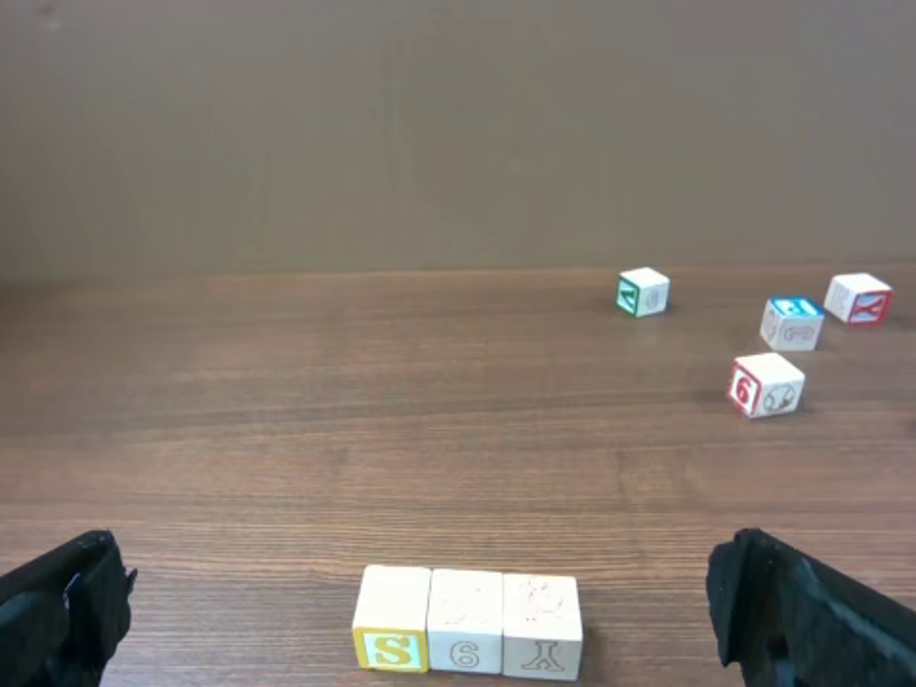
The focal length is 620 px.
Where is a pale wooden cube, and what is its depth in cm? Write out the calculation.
Location: (544, 630)
Opposite edges: (504, 627), (581, 627)
Size in the image = 581 − 504 = 77 px
Physical size ≈ 2.9 cm
Distance = focal length × physical size ÷ size in the image = 620 × 2.9 ÷ 77 = 23.4 cm
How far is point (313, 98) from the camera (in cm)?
55.3
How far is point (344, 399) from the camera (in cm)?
43.3
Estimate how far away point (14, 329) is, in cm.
55.9
